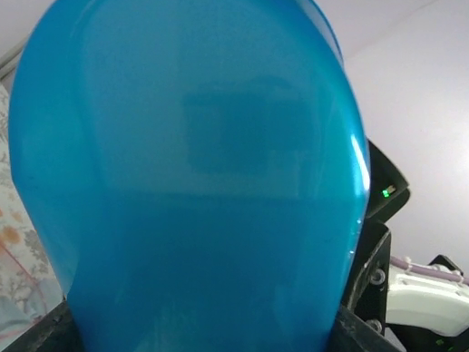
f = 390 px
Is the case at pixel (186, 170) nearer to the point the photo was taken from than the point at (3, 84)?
Yep
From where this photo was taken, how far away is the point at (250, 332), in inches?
Looks like 3.3 in.
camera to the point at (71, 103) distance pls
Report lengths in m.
It's roughly 0.067 m from the lens.
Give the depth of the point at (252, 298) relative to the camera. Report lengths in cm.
Looks like 8.1 cm.
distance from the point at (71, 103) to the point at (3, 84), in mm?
About 883 mm.
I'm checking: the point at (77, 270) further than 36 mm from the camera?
Yep
